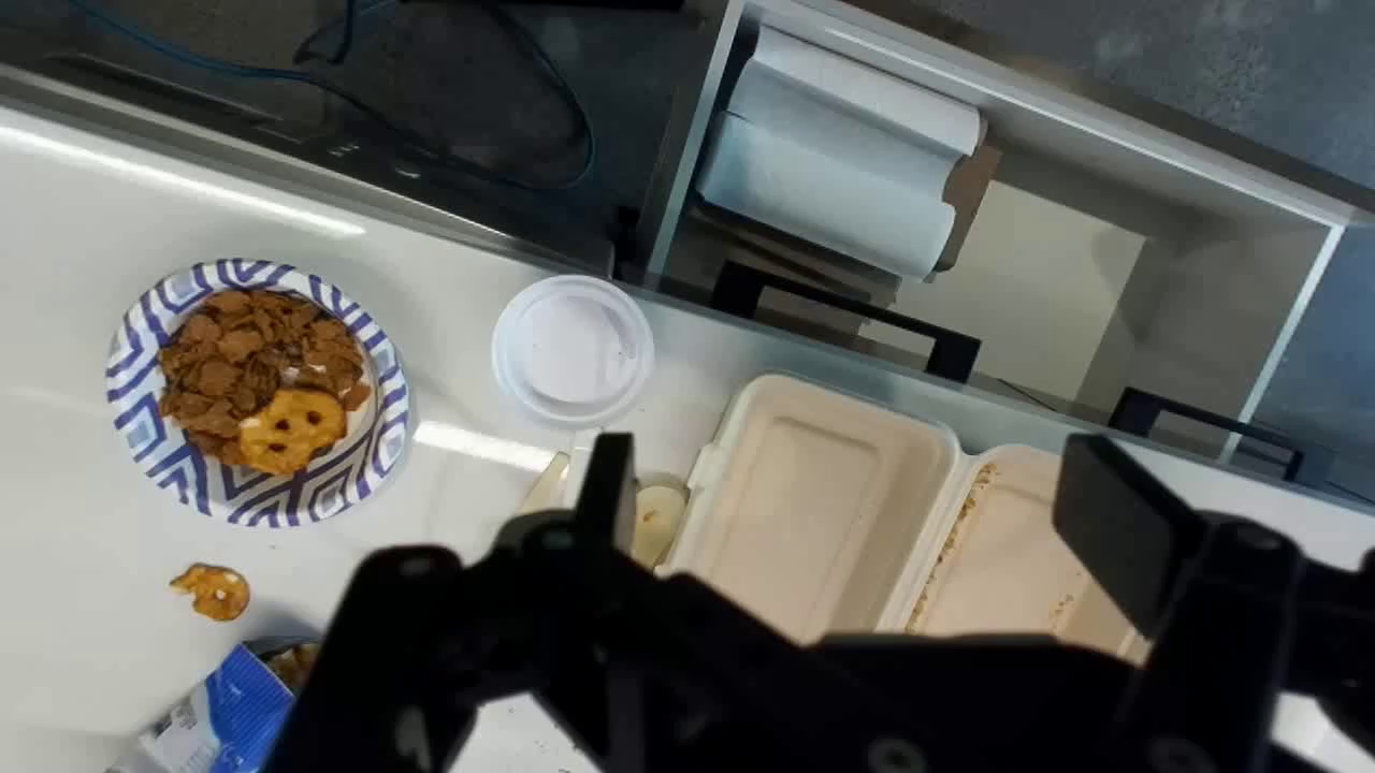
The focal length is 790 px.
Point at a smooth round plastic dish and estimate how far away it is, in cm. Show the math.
Pixel: (576, 349)
Edges: (491, 352), (654, 352)
Span in the image = 654 - 491 = 163 px
Real span ≈ 9.4 cm
Distance = focal length * real span / span in the image = 790 * 9.4 / 163 = 45.6 cm
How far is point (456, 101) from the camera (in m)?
1.226
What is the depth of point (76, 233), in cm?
42.9
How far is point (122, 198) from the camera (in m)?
0.426
